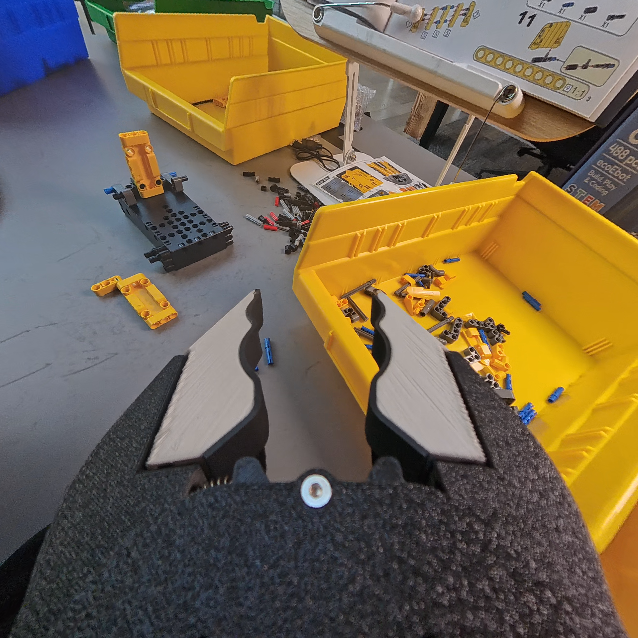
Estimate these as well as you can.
camera range to the black perforated chassis at (183,231) ... 25.8 cm
closest to lens, the stand at (425,58) or the leaflet at (362,179) ... the stand
depth at the spot at pixel (265,153) ... 41.2 cm
camera depth of the spot at pixel (21,416) ... 17.4 cm
farther of the spot at pixel (430,150) and the spot at pixel (520,19) ... the spot at pixel (430,150)
the spot at pixel (448,90) z-depth ... 24.1 cm
viewer distance to the spot at pixel (582,33) ... 19.2 cm
the spot at pixel (363,414) depth from viewpoint ... 21.5 cm
